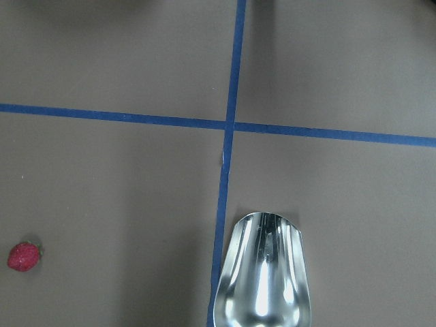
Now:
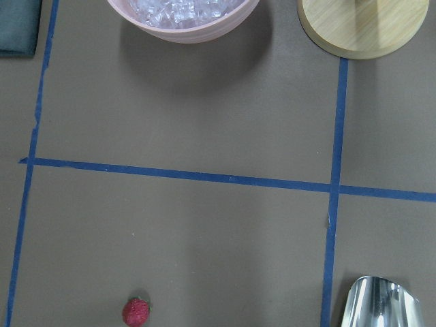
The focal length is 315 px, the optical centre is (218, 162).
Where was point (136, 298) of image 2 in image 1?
[25, 242]
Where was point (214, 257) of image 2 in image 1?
[108, 198]
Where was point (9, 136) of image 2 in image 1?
out of view
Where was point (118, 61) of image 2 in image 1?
out of view
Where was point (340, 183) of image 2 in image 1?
[235, 120]
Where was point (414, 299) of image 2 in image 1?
[299, 233]
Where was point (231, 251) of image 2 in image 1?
[125, 191]
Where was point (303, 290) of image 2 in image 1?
[196, 228]
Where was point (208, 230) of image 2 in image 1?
[101, 171]
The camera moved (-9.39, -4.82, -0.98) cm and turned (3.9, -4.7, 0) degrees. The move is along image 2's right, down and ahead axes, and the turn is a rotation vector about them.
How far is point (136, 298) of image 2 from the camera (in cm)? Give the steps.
Same point in image 1: (25, 242)
Lens distortion: small
With the camera's turn undone = (25, 242) rotated by (-3.9, 4.7, 0) degrees = (56, 261)
Shift in x = 56 − 136 = -80 px
Pixels from centre = 56 − 218 = -162 px
Depth = (focal length × move right − pixels from centre × move ahead) / shift = (315 × (-9.39) − (-162) × (-0.98)) / (-80) = (-2957.85 − 158.76) / (-80) = -3116.61 / (-80) = 39.0 cm
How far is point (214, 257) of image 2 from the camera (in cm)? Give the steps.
Same point in image 1: (108, 198)
Lens distortion: small
With the camera's turn undone = (108, 198) rotated by (-3.9, 4.7, 0) degrees = (135, 219)
Shift in x = 135 − 214 = -79 px
Pixels from centre = 135 − 218 = -83 px
Depth = (focal length × move right − pixels from centre × move ahead) / shift = (315 × (-9.39) − (-83) × (-0.98)) / (-79) = (-2957.85 − 81.34) / (-79) = -3039.19 / (-79) = 38.5 cm
